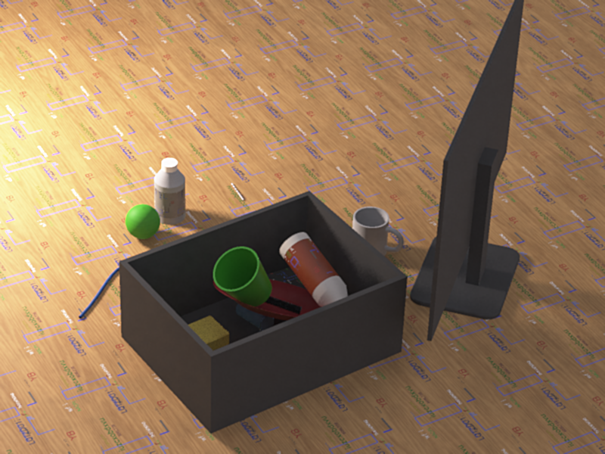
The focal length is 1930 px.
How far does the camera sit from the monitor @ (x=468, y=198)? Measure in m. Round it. The camera is 3.4 metres from the monitor @ (x=468, y=198).
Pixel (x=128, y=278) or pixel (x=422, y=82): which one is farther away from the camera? It would be pixel (x=422, y=82).
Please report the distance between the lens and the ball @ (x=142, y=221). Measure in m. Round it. The ball @ (x=142, y=221) sits about 3.6 metres away.
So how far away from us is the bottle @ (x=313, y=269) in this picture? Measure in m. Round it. Close to 3.4 metres.
